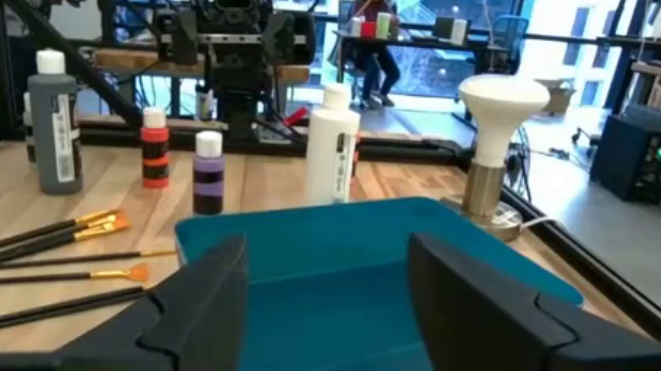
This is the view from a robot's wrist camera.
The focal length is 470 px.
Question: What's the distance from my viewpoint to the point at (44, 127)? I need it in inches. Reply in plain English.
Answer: Looking through the camera, the point at (44, 127) is about 19.7in away.

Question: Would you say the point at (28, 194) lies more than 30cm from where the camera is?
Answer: Yes

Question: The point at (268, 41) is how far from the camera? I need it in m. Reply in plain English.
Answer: The point at (268, 41) lies at roughly 0.538m from the camera.

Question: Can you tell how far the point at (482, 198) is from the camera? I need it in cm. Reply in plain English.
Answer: The depth of the point at (482, 198) is 56.7cm.

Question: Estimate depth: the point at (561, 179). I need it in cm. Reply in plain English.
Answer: In this image, the depth of the point at (561, 179) is roughly 349.0cm.

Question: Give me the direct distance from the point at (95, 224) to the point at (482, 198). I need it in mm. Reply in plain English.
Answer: The real-world distance between the point at (95, 224) and the point at (482, 198) is approximately 431mm.

